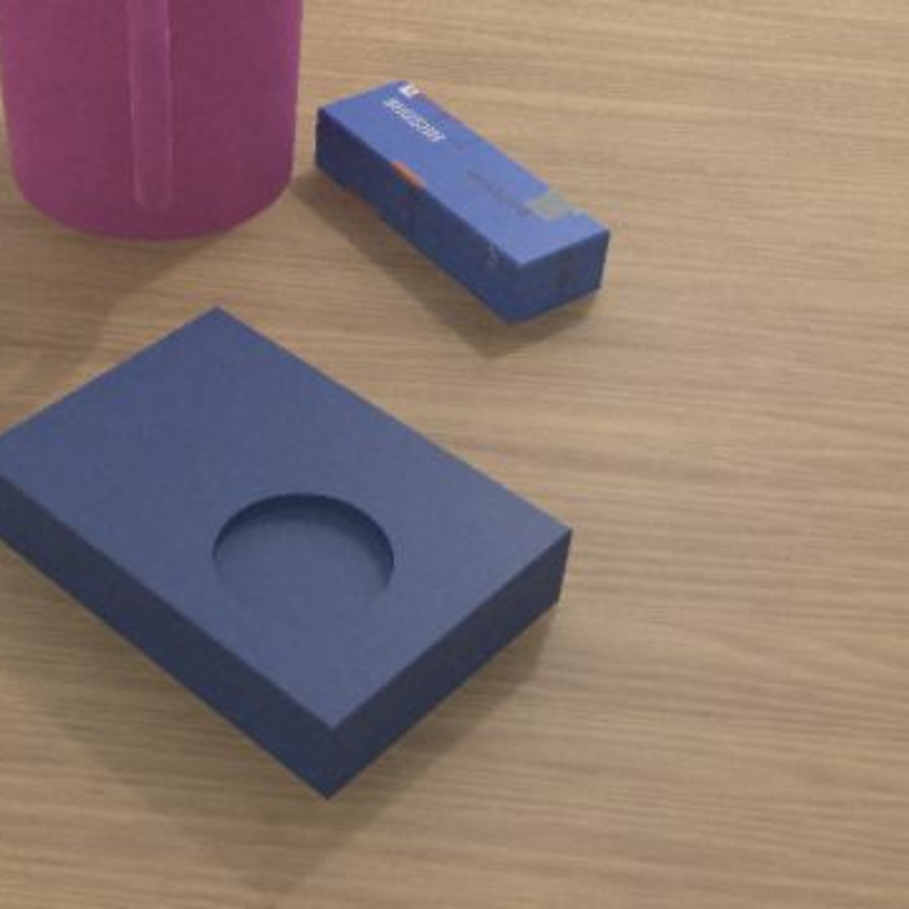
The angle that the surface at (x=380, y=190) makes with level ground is 90 deg.
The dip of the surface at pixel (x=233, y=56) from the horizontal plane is 89 deg.
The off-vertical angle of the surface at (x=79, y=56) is 1 deg.
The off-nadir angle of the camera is 48 deg.
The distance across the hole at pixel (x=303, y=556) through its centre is 4 cm.
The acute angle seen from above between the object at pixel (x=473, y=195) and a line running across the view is 52 deg.
